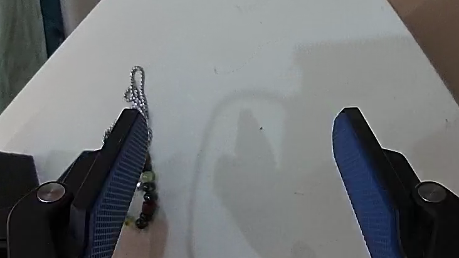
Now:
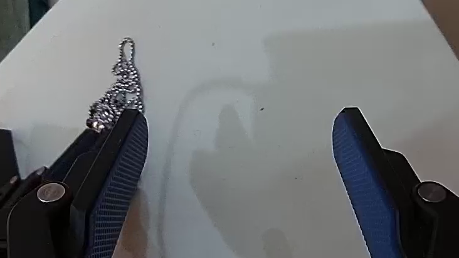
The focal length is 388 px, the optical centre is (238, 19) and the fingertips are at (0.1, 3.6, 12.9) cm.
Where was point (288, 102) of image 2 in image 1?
[289, 118]
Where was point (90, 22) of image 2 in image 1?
[104, 49]
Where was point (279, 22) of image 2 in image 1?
[277, 41]
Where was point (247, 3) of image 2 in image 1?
[246, 28]
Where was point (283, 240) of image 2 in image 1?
[311, 252]
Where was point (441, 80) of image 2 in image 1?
[426, 94]
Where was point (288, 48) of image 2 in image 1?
[286, 67]
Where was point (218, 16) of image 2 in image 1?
[220, 41]
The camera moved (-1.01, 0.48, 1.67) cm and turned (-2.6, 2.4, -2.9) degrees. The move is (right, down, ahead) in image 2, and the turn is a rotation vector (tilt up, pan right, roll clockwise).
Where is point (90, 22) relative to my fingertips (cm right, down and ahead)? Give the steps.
Match in image 1: (104, 49)
Lens distortion: small
With the camera's turn undone = (104, 49) rotated by (2.6, -2.4, 2.9) degrees = (85, 24)
Shift in x = 85 - 90 = -5 px, too small to triangulate
Estimated depth ≈ 28.6 cm
Right of the camera ≈ -11.5 cm
Down from the camera ≈ 0.2 cm
From the fingertips = (right, down, depth) - fingertips = (-11.5, 0.2, 28.6) - (0.1, 3.6, 12.9) = (-11.6, -3.4, 15.7) cm
If I closed now, would that point be between the fingertips? no
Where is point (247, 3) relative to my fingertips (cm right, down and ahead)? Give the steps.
Match in image 1: (246, 28)
Lens distortion: small
With the camera's turn undone = (246, 28) rotated by (2.6, -2.4, 2.9) degrees = (230, 10)
Shift in x = 230 - 247 = -17 px
Pixels from centre = 230 - 238 = -8 px
Depth = (focal length * move right - pixels from centre * move ahead) / shift = (388 * (-1.01) - (-8) * 1.67) / (-17) = (-391.88 - (-13.36)) / (-17) = -378.52 / (-17) = 22.3 cm
Right of the camera = (x - centre x) * depth / focal length = (247 - 238) * 22.3 / 388 = 0.5 cm
Down from the camera = (y - centre y) * depth / focal length = (3 - 19) * 22.3 / 388 = -0.9 cm
From the fingertips = (right, down, depth) - fingertips = (0.5, -0.9, 22.3) - (0.1, 3.6, 12.9) = (0.4, -4.5, 9.4) cm
If I closed now, would that point be between the fingertips? no
